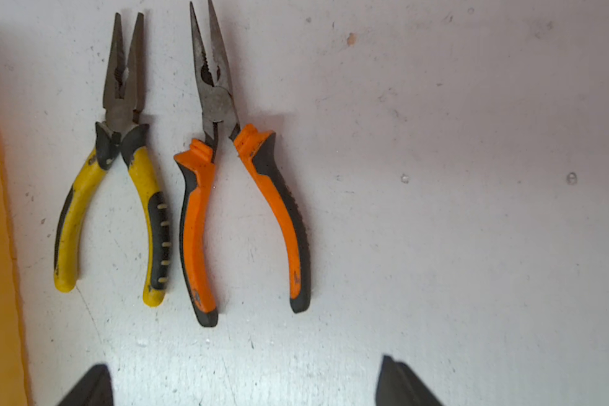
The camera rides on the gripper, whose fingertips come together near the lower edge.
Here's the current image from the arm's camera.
**Question:** Where's the orange-handled pliers at pixel (x=220, y=120) relative to the claw, left or right?
A) right B) left
**Answer:** B)

**Question:** State whether the yellow-handled pliers at pixel (x=121, y=136) appears left or right of the gripper.
A) left B) right
**Answer:** A)

**Question:** Tell me whether the jaws would still fall short of the orange-handled pliers at pixel (x=220, y=120) once pushed 30 cm along their axis.
A) Yes B) No
**Answer:** B)

**Question:** From this vantage point, how far off is the yellow-handled pliers at pixel (x=121, y=136)?
A) 25.5 cm B) 88.2 cm C) 47.4 cm D) 163.9 cm
**Answer:** A)

